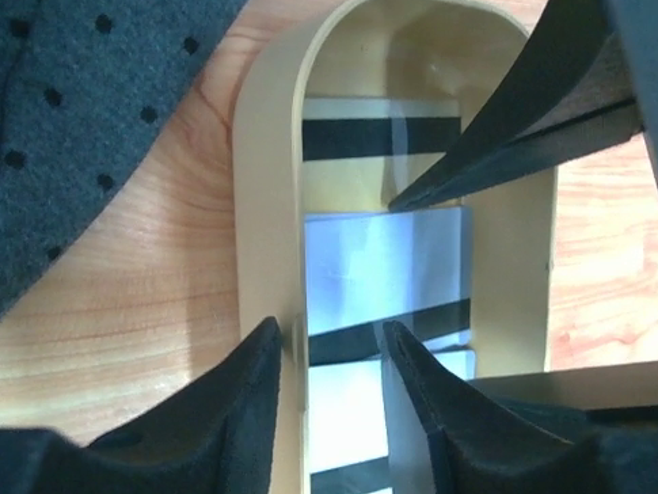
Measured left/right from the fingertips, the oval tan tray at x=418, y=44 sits one inch to the right.
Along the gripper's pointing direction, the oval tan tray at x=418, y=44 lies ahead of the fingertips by four inches.
